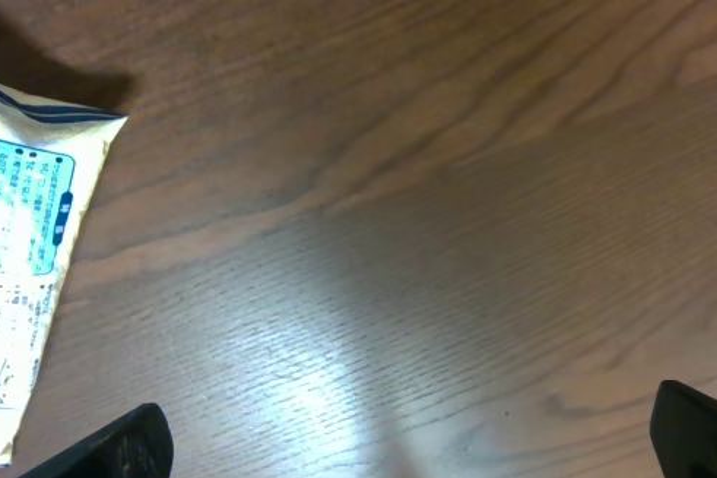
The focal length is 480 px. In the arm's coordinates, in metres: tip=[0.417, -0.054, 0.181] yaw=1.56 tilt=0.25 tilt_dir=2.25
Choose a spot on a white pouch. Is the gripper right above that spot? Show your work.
White pouch: at (19, 143)
Going straight down, the gripper lands at: (336, 235)
Offset right in the image ≈ -0.133 m
Offset up in the image ≈ 0.054 m
Image right, in the arm's axes = (cos(yaw), sin(yaw)) = (cos(1.56), sin(1.56)) = (0.011, 1.000)
Image up, in the arm's axes = (-sin(yaw), cos(yaw)) = (-1.000, 0.011)
Move = offset right × image right + offset up × image up = -0.133 × (0.011, 1.000) + 0.054 × (-1.000, 0.011) = (-0.055, -0.132) m
New position = tip + move = (0.417, -0.054) + (-0.055, -0.132) = (0.362, -0.186) m
Length of the move = √((-0.055)² + (-0.132)²) = 0.143 m
Lined up (within 0.02 m)? 0.143 ≥ 0.02, so no
